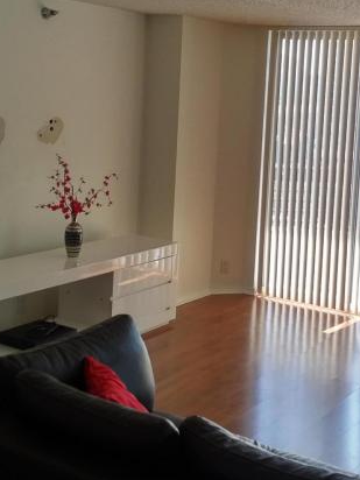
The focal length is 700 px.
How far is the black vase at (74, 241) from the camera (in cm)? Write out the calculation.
Edges: (73, 219), (73, 258)
Actual size ≈ 27.4 cm
Size in pixels = 258 − 219 = 39 px
Depth = focal length × actual size ÷ size in pixels = 700 × 27.4 ÷ 39 = 491.8 cm
